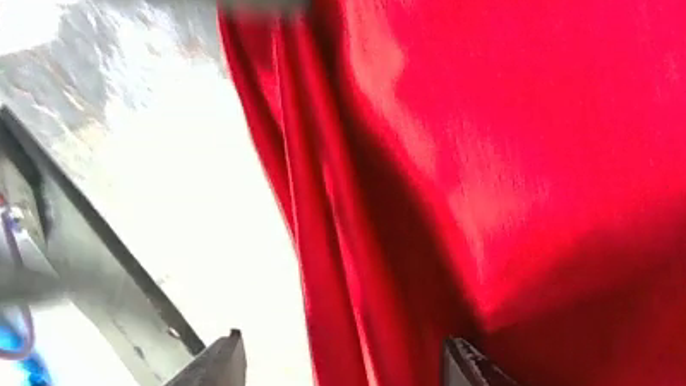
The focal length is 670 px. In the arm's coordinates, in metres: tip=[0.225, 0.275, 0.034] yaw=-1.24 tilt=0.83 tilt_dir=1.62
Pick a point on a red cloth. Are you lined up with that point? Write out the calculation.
Red cloth: pixel (577, 120)
Going straight down, the gripper lands at: (341, 352)
Error right in the picture ≈ 0.033 m
Error up in the picture ≈ 0.060 m
Picture right, in the arm's axes = (cos(yaw), sin(yaw)) = (cos(-1.24), sin(-1.24)) = (0.325, -0.946)
Picture up, in the arm's axes = (-sin(yaw), cos(yaw)) = (0.946, 0.325)
Move = error right × picture right + error up × picture up = 0.033 × (0.325, -0.946) + 0.060 × (0.946, 0.325) = (0.067, -0.012) m
Target = tip + move = (0.225, 0.275) + (0.067, -0.012) = (0.292, 0.263) m
Distance to move = √(0.067² + (-0.012)²) = 0.068 m
Lined up (within 0.02 m)? 0.068 ≥ 0.02, so no
